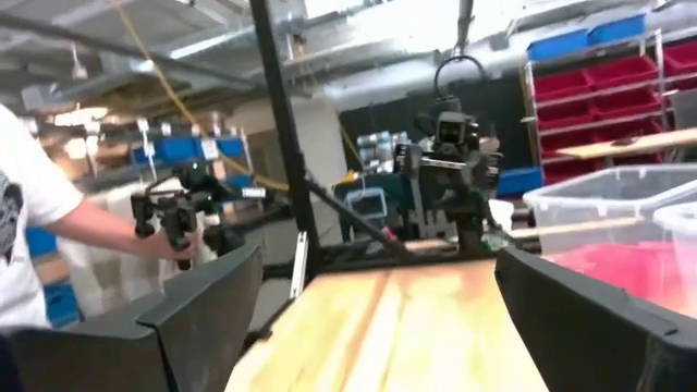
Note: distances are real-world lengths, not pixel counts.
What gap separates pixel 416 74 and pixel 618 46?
7.768 ft

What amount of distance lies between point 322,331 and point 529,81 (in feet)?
15.603

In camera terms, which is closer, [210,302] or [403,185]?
[210,302]

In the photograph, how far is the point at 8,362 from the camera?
37 mm

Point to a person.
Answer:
(27,219)

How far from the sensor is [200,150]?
12.698ft

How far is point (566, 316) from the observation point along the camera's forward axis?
3.10 inches

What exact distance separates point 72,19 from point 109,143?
3.963 ft

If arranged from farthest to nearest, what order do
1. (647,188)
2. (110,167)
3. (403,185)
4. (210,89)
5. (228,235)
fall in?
(210,89) → (110,167) → (403,185) → (228,235) → (647,188)

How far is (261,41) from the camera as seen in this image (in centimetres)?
76.4

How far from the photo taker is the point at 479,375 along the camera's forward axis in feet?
1.282

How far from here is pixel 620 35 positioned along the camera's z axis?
3978 millimetres

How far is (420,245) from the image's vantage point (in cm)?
87.6

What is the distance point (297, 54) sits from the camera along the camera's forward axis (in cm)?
488.5

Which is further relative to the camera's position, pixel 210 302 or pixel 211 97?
pixel 211 97

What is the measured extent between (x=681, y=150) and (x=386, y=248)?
12.315ft

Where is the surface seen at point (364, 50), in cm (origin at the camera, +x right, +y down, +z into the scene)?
(18.0, -207.7, 495.2)

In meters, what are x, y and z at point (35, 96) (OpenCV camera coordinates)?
(-3.500, -1.116, 3.838)
